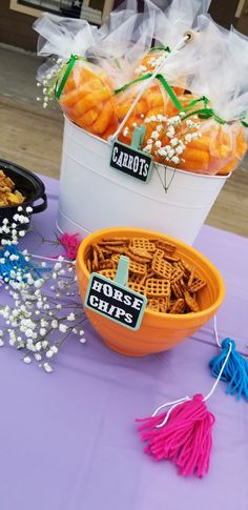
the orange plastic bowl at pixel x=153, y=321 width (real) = 196 millimeters
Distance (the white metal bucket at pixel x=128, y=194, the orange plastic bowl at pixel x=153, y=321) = 301 millimeters
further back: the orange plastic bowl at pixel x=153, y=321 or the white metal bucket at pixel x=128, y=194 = the white metal bucket
